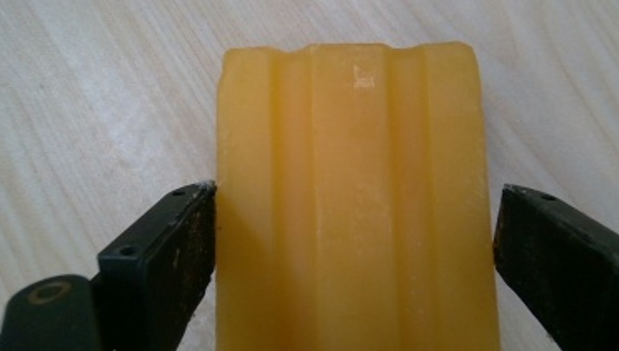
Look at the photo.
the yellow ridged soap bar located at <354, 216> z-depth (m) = 0.08
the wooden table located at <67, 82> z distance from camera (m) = 0.13
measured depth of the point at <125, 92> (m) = 0.13
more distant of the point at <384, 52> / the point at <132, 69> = point at <132, 69>
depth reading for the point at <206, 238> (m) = 0.08
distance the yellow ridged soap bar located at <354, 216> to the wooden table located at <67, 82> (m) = 0.12
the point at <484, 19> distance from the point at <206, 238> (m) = 0.12
